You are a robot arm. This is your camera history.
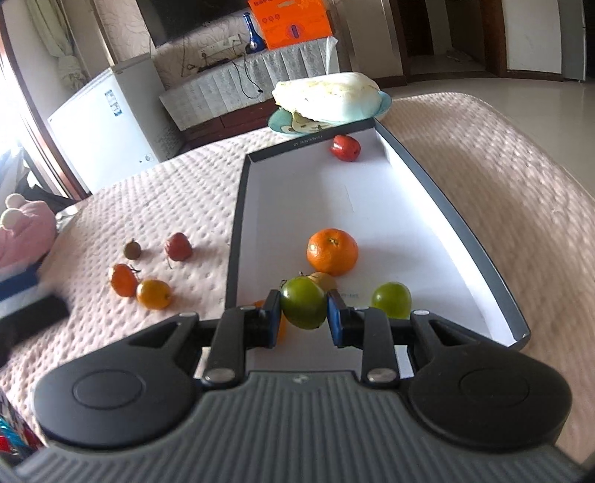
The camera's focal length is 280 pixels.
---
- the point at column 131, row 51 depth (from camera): 1.636 m
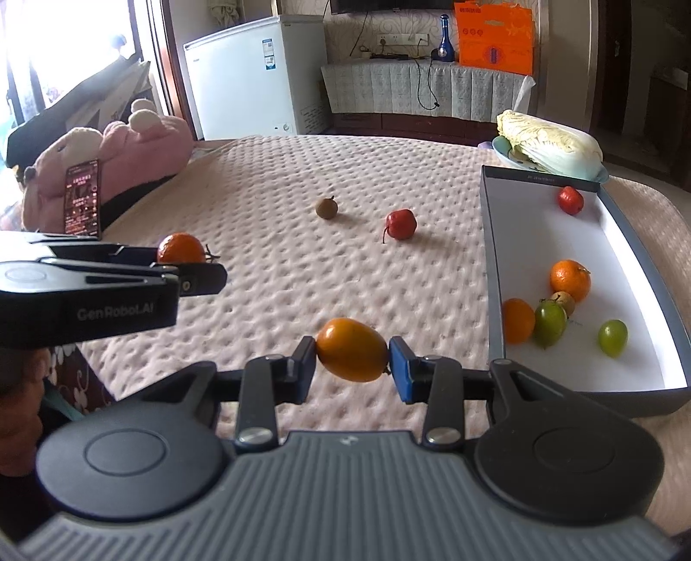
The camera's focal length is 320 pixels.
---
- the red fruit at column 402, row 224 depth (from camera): 0.319 m
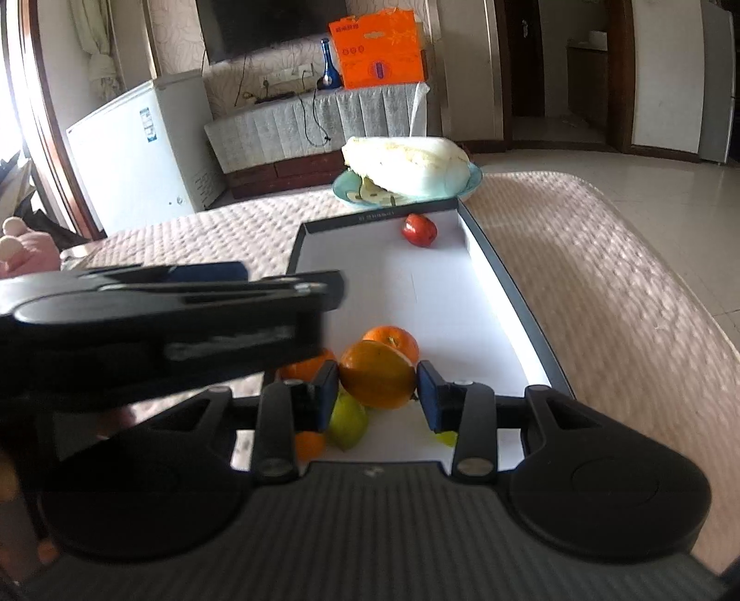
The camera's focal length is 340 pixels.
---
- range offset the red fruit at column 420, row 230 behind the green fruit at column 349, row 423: 0.157 m
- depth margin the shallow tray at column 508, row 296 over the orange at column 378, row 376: 0.106 m
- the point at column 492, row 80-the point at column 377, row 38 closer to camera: the point at column 377, row 38
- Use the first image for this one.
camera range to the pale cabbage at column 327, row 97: 0.369 m
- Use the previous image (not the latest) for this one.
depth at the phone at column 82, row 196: 0.408 m
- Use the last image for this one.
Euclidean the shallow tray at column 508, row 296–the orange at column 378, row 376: 0.147 m
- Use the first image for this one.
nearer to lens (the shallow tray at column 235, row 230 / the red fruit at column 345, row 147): the shallow tray
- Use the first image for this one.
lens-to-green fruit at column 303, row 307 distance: 0.135 m
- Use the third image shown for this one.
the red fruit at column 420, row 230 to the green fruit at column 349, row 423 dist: 0.215 m
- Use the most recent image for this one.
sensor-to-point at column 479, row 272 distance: 0.310 m
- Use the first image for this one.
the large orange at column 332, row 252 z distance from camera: 0.202 m
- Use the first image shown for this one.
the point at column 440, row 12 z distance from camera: 2.145 m
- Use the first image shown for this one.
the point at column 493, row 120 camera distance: 0.330 m
